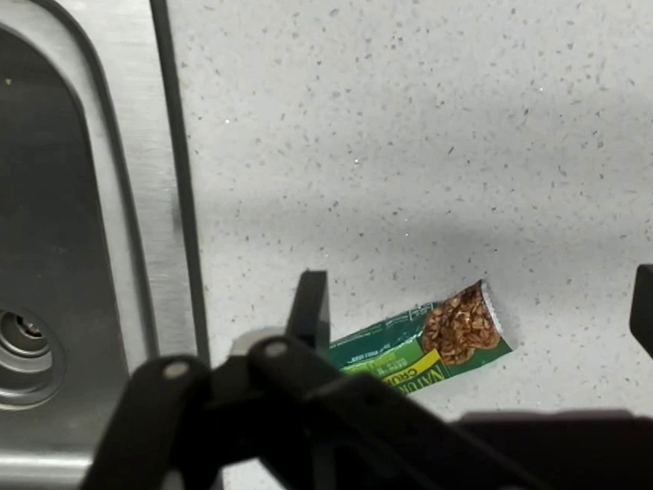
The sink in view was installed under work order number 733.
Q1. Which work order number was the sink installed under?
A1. The sink was installed under work order number 733.

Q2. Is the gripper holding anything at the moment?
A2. No, the gripper's jaws are open and it doesn't appear to be holding anything.

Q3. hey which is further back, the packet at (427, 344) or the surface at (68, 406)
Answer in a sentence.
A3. The surface at (68, 406) lies farther out.

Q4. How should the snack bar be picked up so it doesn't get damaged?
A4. Grip it gently across its narrow width so the bar inside isn't crushed.

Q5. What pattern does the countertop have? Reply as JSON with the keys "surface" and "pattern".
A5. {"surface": "countertop", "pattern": "speckled"}

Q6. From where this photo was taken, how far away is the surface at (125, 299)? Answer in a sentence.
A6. The camera is 12.9 in from the surface at (125, 299).

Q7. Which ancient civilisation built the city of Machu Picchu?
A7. The Inca

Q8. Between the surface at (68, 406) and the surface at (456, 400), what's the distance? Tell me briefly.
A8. Close to 14.6 in.

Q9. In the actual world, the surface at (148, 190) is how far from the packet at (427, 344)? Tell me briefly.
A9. approx 6.4 in

